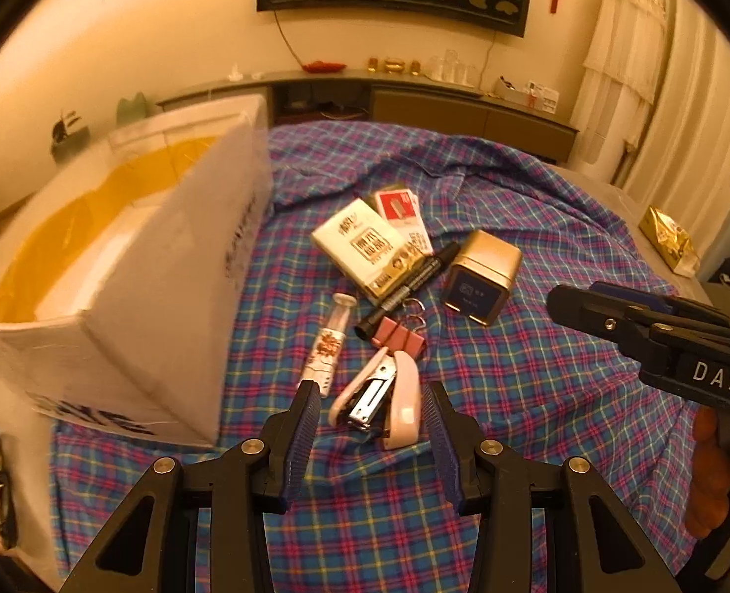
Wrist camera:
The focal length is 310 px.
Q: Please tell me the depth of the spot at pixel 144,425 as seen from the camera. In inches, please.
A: Roughly 4.7 in.
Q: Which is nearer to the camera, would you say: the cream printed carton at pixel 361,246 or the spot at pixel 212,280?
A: The closer one is the spot at pixel 212,280.
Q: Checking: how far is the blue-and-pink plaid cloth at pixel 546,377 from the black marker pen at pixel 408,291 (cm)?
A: ~12.7 cm
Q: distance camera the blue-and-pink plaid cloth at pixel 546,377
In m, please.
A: I'd estimate 0.194 m.
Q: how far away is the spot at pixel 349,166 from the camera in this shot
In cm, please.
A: Somewhere near 39.4 cm.
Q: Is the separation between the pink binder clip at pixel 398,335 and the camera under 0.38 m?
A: Yes
